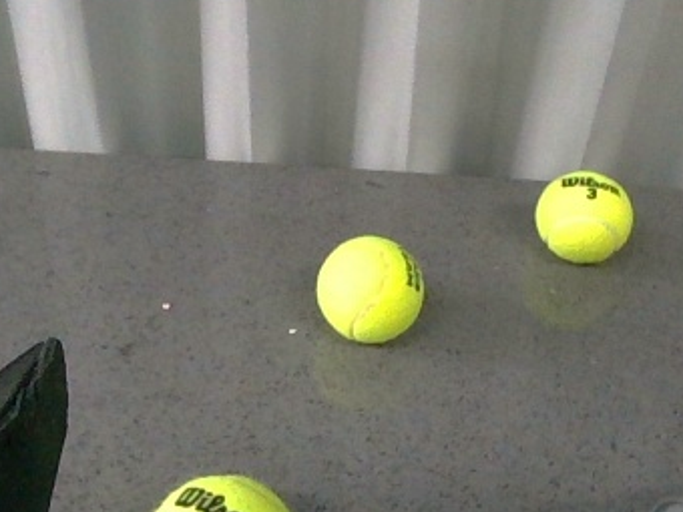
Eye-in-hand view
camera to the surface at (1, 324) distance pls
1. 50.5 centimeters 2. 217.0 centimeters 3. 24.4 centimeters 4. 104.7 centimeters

1

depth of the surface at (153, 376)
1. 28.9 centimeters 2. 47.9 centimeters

2

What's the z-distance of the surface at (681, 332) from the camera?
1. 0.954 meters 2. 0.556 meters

2

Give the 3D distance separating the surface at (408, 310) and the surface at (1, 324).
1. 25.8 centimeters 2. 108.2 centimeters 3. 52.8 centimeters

1

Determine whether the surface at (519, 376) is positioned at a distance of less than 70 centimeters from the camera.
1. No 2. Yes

2

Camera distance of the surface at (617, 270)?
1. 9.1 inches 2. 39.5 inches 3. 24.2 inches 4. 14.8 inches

3

